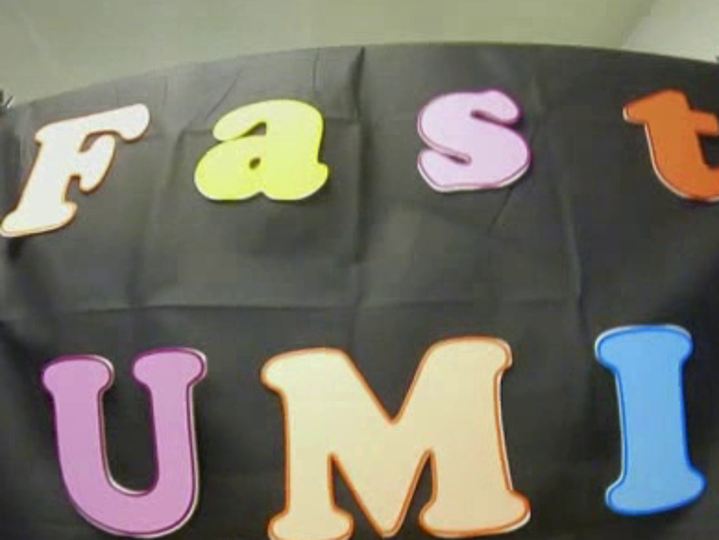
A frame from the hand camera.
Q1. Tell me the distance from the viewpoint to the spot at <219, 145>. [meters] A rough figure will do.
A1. 1.01m.

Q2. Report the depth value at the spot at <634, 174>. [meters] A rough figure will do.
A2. 0.88m.

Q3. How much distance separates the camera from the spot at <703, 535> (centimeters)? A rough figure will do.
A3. 63cm.

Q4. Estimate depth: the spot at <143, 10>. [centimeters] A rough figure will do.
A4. 232cm.

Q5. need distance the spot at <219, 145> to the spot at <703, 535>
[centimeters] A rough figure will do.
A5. 104cm.

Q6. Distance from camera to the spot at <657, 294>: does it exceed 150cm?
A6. No.

